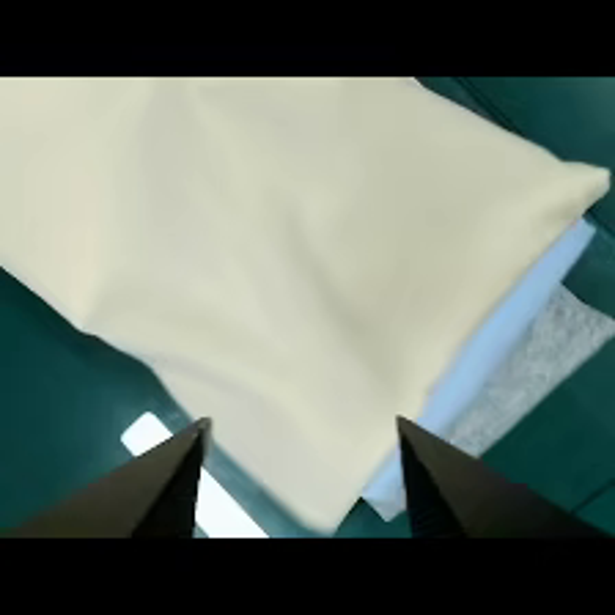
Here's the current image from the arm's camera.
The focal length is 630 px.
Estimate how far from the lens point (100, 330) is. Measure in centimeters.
approximately 38.3 cm
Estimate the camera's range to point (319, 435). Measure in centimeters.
approximately 36.3 cm
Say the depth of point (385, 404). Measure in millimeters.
approximately 357 mm
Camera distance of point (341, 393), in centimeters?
approximately 36.0 cm
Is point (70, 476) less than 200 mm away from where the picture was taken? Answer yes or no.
no
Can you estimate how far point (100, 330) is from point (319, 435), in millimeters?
approximately 147 mm
